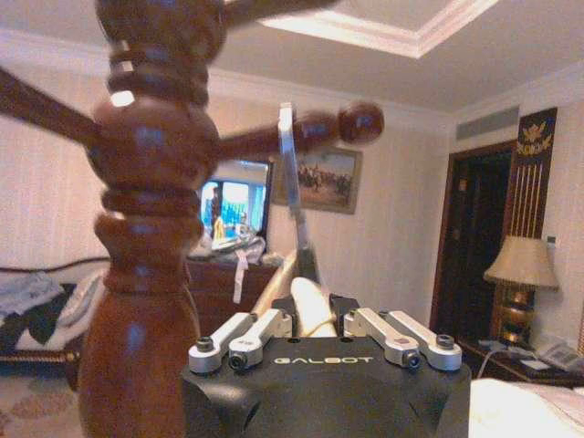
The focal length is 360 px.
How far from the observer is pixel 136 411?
22.8 cm

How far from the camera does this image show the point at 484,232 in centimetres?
332.0

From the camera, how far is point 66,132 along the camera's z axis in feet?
0.698

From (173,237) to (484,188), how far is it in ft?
11.994

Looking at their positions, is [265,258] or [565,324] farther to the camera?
[265,258]

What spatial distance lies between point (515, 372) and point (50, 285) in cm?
324.6

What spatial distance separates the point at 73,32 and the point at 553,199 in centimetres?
371.4

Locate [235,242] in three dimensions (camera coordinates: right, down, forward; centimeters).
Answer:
(-48.1, 15.6, 300.1)

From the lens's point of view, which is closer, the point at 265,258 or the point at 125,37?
the point at 125,37

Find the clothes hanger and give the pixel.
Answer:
[292,182]

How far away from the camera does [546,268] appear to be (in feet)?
7.538

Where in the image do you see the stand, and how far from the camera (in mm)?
[147, 210], 236 mm

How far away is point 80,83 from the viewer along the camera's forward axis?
297.4 cm

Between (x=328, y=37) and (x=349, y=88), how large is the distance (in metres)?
0.950

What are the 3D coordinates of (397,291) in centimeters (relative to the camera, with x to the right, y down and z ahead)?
(106.3, 70.0, 369.9)

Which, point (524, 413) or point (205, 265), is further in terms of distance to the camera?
point (205, 265)

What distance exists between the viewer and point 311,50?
8.630 feet

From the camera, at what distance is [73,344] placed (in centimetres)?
235.2

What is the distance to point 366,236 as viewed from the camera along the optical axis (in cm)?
360.5
